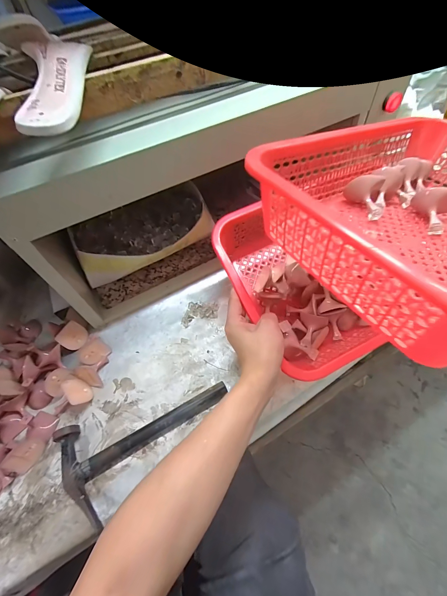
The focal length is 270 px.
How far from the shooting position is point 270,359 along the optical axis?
33.3 cm

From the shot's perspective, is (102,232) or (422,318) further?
(102,232)

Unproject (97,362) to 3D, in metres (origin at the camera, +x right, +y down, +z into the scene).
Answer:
(-0.217, 0.112, 0.459)

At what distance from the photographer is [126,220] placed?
0.543 m

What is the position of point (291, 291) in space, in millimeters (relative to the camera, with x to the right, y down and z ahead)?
(122, -11, 478)

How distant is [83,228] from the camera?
1.738ft

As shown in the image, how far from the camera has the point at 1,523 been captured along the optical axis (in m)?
0.349

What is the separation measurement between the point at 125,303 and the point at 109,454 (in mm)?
258

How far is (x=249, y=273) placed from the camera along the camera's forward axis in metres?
0.504

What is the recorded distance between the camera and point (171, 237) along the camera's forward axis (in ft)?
1.684

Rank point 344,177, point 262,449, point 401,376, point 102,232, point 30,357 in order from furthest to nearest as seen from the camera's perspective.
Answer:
point 401,376 > point 262,449 > point 102,232 > point 30,357 > point 344,177

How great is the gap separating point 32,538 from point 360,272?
505 mm

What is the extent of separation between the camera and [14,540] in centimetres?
34.2

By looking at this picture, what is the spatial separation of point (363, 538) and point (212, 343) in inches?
33.13

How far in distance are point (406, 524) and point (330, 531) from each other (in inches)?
9.07

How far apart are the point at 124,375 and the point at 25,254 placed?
23.5 cm

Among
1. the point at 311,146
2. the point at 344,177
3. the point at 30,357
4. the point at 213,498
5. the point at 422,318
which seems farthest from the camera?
the point at 30,357

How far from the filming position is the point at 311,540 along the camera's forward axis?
2.656 feet

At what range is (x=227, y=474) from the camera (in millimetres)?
300

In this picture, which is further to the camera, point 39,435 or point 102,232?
point 102,232

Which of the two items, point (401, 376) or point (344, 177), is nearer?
point (344, 177)

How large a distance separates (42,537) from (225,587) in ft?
0.835

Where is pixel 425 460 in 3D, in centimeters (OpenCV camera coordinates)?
(68.0, 54.7, 89.8)
